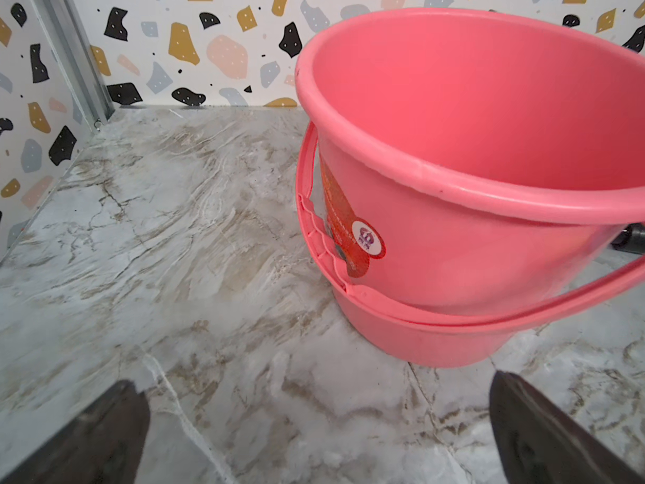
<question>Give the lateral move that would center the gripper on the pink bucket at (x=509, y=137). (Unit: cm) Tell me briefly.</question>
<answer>Roughly 15 cm right.</answer>
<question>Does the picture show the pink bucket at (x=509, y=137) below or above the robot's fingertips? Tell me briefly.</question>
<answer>In the picture, the pink bucket at (x=509, y=137) is above the robot's fingertips.</answer>
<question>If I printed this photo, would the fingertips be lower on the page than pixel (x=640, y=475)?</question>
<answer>No.</answer>
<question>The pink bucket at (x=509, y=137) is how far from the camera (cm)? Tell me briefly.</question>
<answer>The depth is 29 cm.</answer>
